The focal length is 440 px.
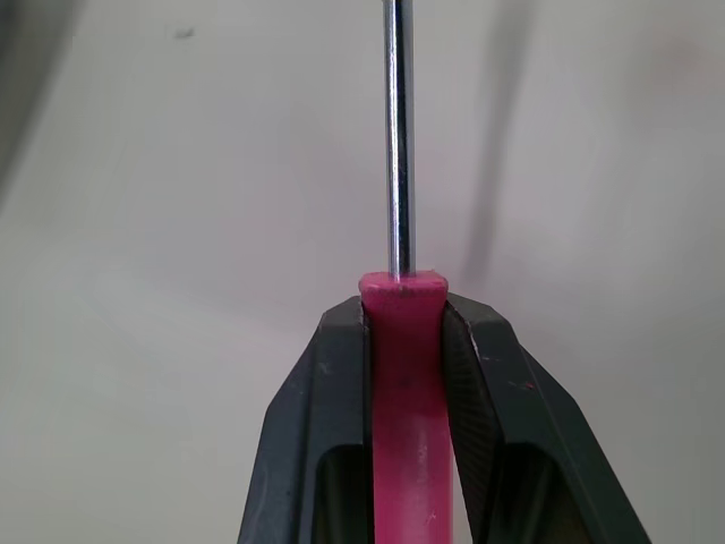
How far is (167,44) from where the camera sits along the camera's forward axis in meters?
0.130

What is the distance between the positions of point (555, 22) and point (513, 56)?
1.6cm

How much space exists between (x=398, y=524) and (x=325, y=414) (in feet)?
0.160

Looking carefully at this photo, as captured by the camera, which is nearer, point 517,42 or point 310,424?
point 310,424

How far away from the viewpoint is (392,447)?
91 millimetres

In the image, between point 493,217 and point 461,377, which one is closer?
point 461,377

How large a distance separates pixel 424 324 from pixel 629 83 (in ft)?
0.314

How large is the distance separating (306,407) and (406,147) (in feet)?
0.207

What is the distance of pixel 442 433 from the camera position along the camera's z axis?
0.092m

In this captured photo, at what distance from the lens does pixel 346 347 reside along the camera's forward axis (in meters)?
0.071

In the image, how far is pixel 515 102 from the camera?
0.404 feet

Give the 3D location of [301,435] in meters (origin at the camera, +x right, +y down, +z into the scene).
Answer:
(-0.008, 0.023, 0.061)

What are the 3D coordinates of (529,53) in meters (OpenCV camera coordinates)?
(0.047, -0.061, 0.125)

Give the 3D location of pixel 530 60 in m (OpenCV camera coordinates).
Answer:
(0.047, -0.059, 0.124)

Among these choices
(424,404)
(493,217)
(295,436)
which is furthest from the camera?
(493,217)

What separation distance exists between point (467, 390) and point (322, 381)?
24 millimetres

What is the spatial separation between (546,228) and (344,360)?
0.252 ft

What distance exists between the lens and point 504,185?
0.395 feet

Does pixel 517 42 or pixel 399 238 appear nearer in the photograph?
pixel 399 238

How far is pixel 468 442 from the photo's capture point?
2.79 inches

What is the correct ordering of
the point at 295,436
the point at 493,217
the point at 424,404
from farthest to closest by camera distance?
the point at 493,217
the point at 424,404
the point at 295,436

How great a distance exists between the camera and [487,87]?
0.404 ft

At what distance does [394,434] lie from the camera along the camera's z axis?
9.1 centimetres
